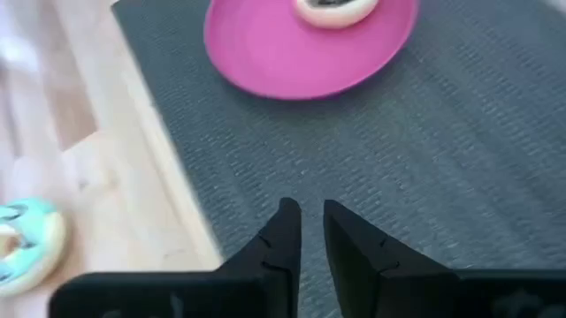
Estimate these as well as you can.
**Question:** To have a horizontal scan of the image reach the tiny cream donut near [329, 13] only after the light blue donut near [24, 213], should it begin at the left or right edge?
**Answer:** left

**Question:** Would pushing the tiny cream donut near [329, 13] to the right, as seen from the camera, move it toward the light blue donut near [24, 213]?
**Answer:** no

